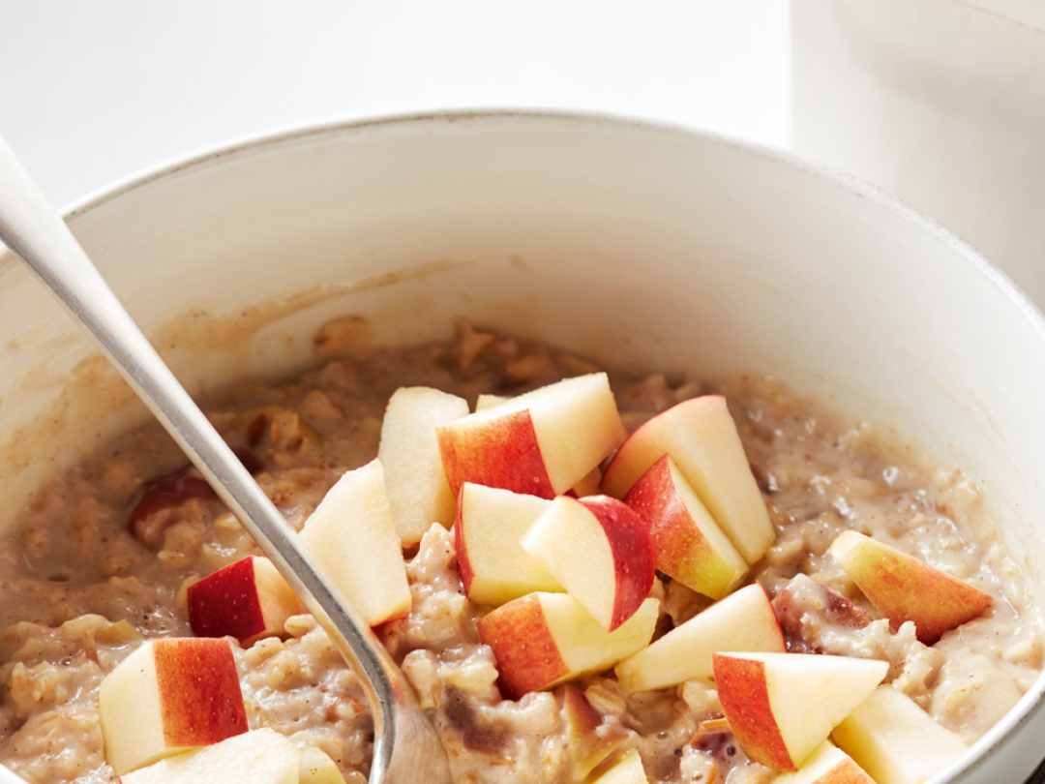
Operator: Measure the spot at pixel <90, 497> to the apple chunk with red peel at <535, 438>, straight line.
a: 119 millimetres
b: 75 millimetres
Robot: b: 75 millimetres
Operator: distance from camera to the apple chunk with red peel at <535, 438>?
a: 267 millimetres
b: 67 millimetres
c: 134 millimetres
d: 34 millimetres
Robot: a: 267 millimetres
Operator: distance from camera to the spot at pixel <90, 497>?
a: 279 millimetres
b: 34 millimetres
c: 138 millimetres
d: 68 millimetres
Robot: a: 279 millimetres
Operator: Depth estimate for the spot at pixel <509, 553>, please.
a: 429 millimetres
b: 254 millimetres
Robot: b: 254 millimetres
Operator: So how far away from us is the spot at pixel <1020, 583> in this picture?
a: 257 millimetres
b: 881 millimetres
c: 476 millimetres
Robot: a: 257 millimetres
Operator: Say the depth of the spot at pixel <661, 147>.
a: 279 millimetres
b: 157 millimetres
Robot: a: 279 millimetres
Operator: Could you work out the distance between the spot at pixel <661, 147> and the spot at pixel <1020, 583>?
a: 90 millimetres
b: 53 millimetres
Robot: a: 90 millimetres
